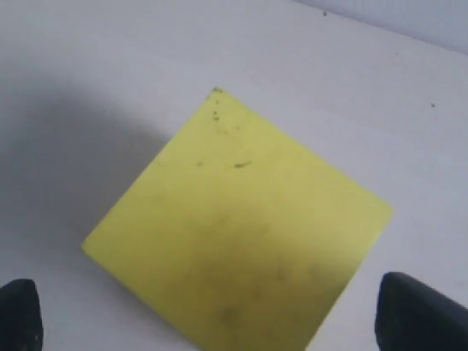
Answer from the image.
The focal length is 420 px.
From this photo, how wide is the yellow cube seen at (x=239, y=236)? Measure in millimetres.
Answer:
58
